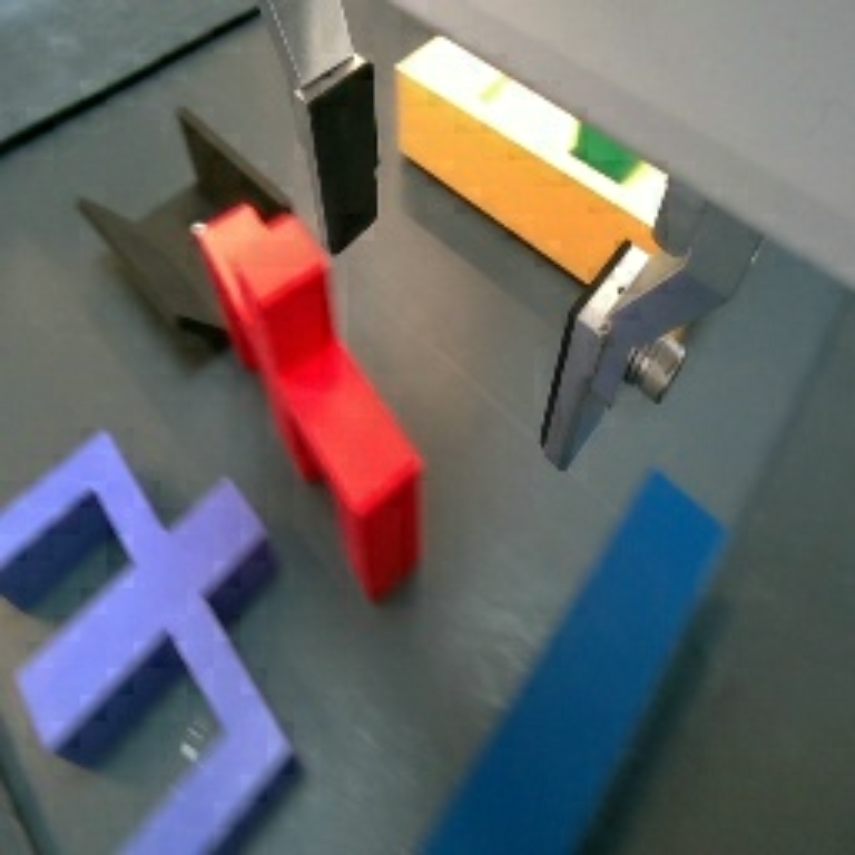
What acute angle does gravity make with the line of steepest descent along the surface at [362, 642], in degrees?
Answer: 90
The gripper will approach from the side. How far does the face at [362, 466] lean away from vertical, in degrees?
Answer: 89
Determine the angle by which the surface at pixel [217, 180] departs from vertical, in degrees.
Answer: 3
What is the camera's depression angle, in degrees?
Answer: 54
